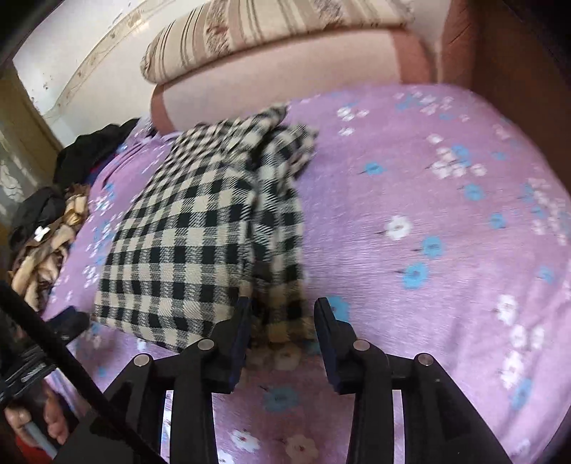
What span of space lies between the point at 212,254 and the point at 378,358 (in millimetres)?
124

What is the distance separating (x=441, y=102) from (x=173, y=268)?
0.516 m

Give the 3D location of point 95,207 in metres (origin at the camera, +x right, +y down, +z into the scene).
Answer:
(-0.545, -0.109, 0.464)

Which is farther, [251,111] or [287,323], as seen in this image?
[251,111]

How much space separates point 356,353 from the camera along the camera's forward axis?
0.234 feet

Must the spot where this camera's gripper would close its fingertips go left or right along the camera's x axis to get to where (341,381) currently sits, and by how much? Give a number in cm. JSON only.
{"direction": "right", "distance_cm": 2.0}

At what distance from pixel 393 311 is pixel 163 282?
0.179 metres

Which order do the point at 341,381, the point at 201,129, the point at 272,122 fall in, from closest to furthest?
1. the point at 341,381
2. the point at 272,122
3. the point at 201,129

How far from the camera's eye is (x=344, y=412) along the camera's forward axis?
10.8 centimetres

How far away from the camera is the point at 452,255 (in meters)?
0.143

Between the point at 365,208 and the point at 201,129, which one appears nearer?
the point at 365,208

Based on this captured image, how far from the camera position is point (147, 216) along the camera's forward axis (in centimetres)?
19.6

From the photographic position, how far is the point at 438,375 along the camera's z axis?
2.10 inches

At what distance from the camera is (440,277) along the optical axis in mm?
138

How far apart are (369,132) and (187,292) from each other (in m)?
0.299

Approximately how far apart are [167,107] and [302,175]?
534 millimetres

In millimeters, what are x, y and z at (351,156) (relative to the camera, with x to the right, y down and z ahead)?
(87, -111, 247)

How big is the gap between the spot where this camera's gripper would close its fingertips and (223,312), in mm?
40

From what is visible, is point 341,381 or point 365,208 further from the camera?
point 365,208

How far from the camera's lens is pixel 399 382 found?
6.2 centimetres

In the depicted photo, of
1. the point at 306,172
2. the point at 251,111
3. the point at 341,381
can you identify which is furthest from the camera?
the point at 251,111

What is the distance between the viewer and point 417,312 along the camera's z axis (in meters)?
0.132

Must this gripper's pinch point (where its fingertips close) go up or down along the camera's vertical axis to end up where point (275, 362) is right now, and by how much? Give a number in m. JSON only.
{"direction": "down", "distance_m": 0.049}

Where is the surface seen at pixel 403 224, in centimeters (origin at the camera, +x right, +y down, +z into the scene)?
(11.0, -1.8, 17.5)

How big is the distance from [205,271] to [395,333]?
143mm

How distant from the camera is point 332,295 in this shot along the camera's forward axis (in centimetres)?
16.4

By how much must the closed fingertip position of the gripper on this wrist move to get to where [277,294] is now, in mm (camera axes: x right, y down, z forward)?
(-4, 0, 28)
